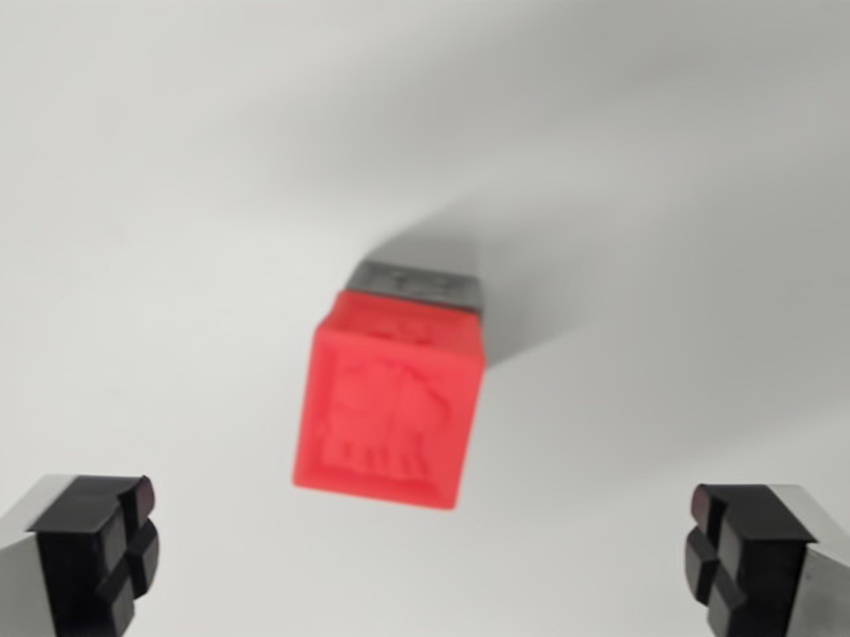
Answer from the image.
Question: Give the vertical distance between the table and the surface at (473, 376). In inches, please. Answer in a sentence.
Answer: Its height is 4.1in.

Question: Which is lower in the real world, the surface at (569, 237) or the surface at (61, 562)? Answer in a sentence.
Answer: It's the surface at (569, 237).

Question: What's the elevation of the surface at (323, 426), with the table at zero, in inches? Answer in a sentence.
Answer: Its height is 4.2in.

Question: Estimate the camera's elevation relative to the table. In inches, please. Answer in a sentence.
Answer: It's 11.9in up.

